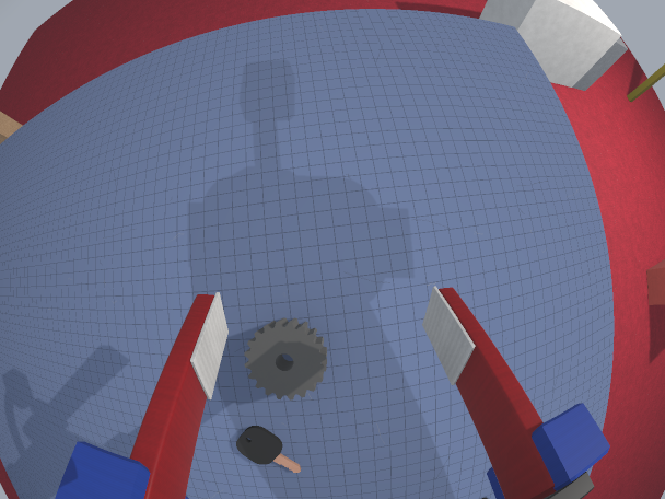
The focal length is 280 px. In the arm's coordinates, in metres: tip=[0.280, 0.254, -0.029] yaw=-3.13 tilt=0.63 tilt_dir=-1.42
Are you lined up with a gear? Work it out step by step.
Gear: pixel (279, 369)
Where the gripper would land, going straight down: (329, 304)
Offset right in the picture ~ -0.026 m
Offset up in the picture ~ -0.034 m
Picture right, in the arm's axes = (cos(yaw), sin(yaw)) = (cos(-3.13), sin(-3.13)) = (-1.000, -0.012)
Picture up, in the arm's axes = (-sin(yaw), cos(yaw)) = (0.012, -1.000)
Move = offset right * picture right + offset up * picture up = -0.026 * (-1.000, -0.012) + (-0.034) * (0.012, -1.000) = (0.026, 0.034) m
New position = tip + move = (0.280, 0.254) + (0.026, 0.034) = (0.306, 0.288) m
Length of the move = sqrt(0.026**2 + 0.034**2) = 0.043 m
Lined up (within 0.02 m)? 0.043 >= 0.02, so no
